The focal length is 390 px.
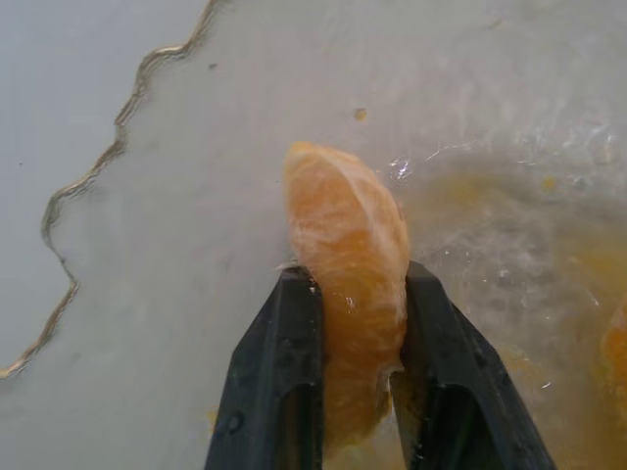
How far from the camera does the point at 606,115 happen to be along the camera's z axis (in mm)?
104

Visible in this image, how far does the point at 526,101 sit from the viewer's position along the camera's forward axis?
0.11 metres

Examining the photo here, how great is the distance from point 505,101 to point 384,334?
81mm

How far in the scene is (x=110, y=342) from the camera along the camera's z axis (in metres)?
0.12

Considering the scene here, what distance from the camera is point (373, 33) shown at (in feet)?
0.38

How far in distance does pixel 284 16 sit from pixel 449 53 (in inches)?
2.02

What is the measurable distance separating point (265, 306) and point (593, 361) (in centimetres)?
8.8

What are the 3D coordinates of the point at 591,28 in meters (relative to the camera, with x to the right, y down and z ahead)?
(0.079, -0.058, 0.105)

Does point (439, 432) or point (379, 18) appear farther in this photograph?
point (379, 18)

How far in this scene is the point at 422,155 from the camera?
0.11m

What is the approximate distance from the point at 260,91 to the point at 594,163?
0.322 feet

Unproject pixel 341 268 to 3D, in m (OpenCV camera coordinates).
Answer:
(0.006, 0.006, 0.074)

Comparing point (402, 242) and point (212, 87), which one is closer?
point (402, 242)

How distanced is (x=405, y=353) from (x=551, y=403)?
0.06 m

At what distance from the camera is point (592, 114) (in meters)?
0.10

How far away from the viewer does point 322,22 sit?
0.387 feet

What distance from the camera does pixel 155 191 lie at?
0.12 m

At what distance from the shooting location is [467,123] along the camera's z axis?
0.367 feet

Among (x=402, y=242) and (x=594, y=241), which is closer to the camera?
(x=402, y=242)

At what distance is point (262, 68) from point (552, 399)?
0.12 m

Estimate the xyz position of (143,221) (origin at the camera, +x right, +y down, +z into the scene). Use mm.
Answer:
(-54, -4, 125)
